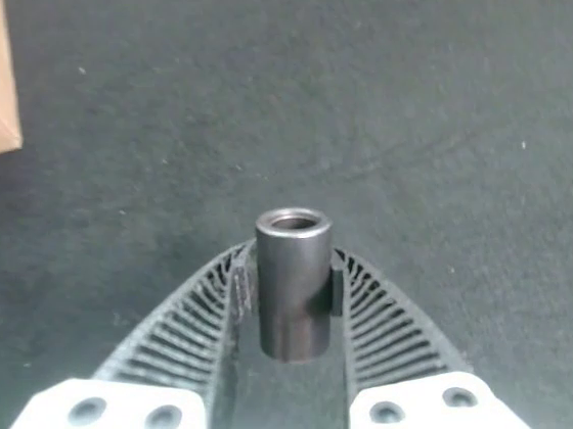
**Question:** how wide would u say the dark sleeve @ (292, 246) is
In cm, please.
**Answer:** 1.9cm.

**Question:** Report the longest visible dimension of the dark sleeve @ (292, 246). In cm, please.
**Answer:** 4.1cm.

